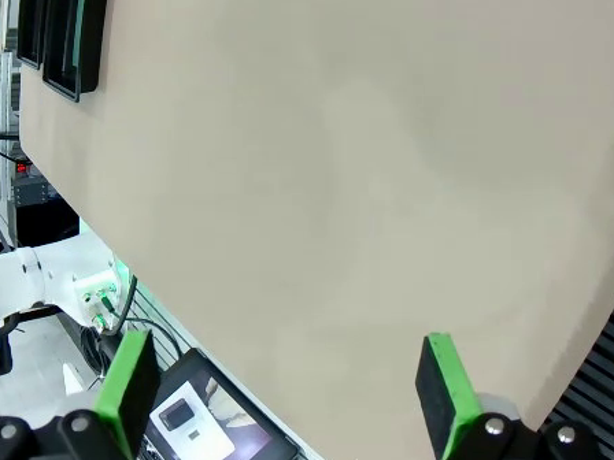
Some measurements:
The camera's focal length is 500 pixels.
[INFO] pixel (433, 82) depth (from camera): 25.1 cm
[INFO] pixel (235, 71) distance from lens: 35.9 cm
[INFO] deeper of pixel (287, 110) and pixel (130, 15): Pixel (130, 15)
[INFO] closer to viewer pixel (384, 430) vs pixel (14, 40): Pixel (384, 430)
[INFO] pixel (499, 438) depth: 8.9 cm
